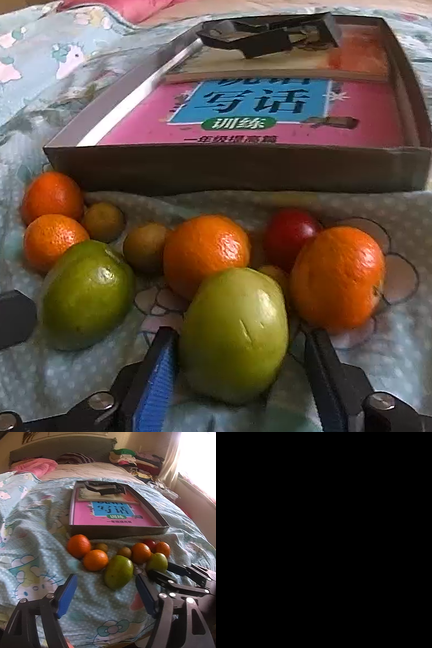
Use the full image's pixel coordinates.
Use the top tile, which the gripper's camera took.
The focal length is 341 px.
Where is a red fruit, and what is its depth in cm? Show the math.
Pixel: (292, 231)
Opposite edges: (266, 263), (305, 211)
Apparent span = √((305 − 266)² + (263 − 211)²) = 65 px
Physical span ≈ 2.9 cm
Depth = focal length × physical span / apparent span = 341 × 2.9 / 65 = 15.2 cm
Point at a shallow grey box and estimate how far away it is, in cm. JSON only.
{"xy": [241, 172], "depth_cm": 15.8}
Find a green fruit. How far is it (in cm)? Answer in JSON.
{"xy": [233, 340], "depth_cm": 10.4}
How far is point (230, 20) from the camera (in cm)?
33.9
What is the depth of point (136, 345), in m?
0.13
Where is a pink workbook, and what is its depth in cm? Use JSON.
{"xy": [252, 114], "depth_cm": 22.7}
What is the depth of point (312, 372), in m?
0.10
